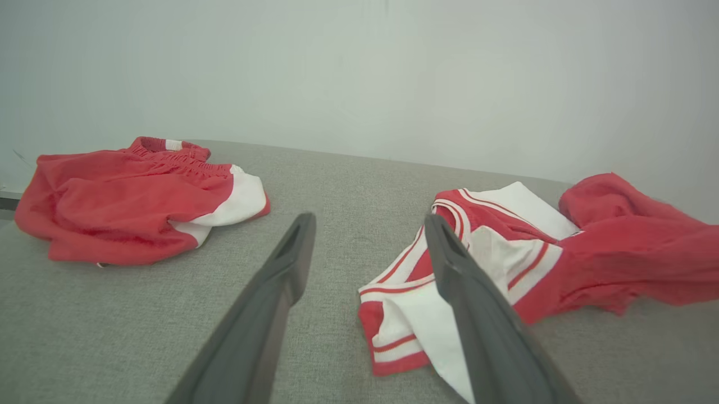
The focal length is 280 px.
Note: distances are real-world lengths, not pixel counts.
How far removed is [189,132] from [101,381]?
23.62 inches

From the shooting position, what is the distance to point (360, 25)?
526 mm

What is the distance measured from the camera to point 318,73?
566mm

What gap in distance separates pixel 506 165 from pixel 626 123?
12.04 inches

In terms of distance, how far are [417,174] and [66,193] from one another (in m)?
0.405

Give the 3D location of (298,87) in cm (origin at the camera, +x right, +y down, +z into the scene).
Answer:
(-13.4, -27.0, 57.9)

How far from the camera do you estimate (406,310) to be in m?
0.191

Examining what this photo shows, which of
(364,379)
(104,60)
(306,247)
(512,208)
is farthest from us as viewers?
(104,60)

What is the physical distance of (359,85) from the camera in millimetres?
581

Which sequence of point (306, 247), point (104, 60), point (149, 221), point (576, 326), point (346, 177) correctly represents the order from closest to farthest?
point (306, 247) → point (149, 221) → point (576, 326) → point (346, 177) → point (104, 60)

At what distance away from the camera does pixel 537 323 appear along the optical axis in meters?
0.221

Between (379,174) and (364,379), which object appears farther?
(379,174)

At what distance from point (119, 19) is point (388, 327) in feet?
2.453

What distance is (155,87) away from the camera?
22.30 inches

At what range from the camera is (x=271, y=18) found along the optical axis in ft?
1.686

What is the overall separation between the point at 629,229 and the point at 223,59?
2.274ft

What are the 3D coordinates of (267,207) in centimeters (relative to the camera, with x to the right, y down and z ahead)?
(-9.8, -0.5, 28.3)

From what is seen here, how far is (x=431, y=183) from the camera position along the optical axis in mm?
396

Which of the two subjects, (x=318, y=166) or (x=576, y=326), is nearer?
(x=576, y=326)

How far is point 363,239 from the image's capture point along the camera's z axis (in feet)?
0.885

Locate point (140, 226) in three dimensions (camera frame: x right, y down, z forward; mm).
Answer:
(-168, 11, 200)

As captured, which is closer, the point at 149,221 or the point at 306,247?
the point at 306,247

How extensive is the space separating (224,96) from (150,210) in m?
0.456
